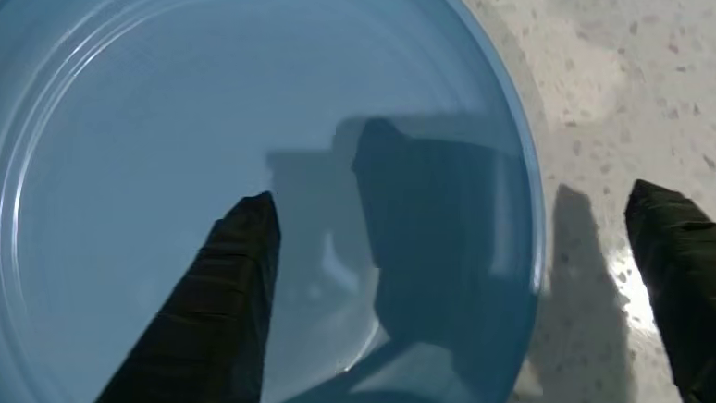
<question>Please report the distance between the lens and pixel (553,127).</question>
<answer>about 0.18 m</answer>
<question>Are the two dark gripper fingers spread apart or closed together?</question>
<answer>Spread apart</answer>
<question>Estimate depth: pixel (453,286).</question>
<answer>about 0.18 m</answer>
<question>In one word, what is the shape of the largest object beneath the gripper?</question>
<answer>Round</answer>
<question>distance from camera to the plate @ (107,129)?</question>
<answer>about 0.21 m</answer>
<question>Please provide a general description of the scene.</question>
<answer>A round blue dish with a glossy surface rests on a pale, speckled surface. Two dark gripper fingers extend into view from the lower part of the image, one over the dish and the other to its right. Dark shadows fall across the dish and the surface beside it.</answer>
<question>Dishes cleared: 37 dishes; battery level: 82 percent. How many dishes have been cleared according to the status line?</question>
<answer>37 dishes</answer>
